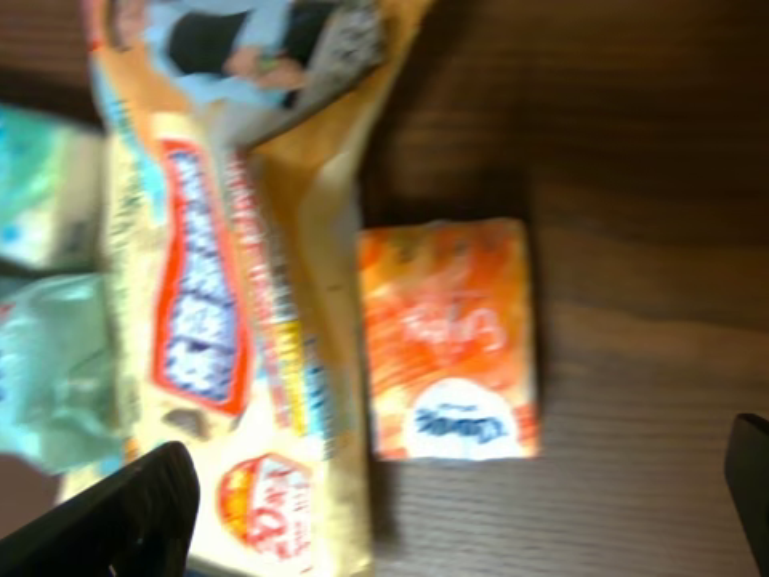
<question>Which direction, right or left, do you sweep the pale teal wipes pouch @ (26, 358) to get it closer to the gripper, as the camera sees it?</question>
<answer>Right</answer>
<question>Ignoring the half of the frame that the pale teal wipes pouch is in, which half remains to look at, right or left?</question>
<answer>Right</answer>
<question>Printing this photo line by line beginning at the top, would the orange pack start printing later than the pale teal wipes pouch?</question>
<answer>No</answer>
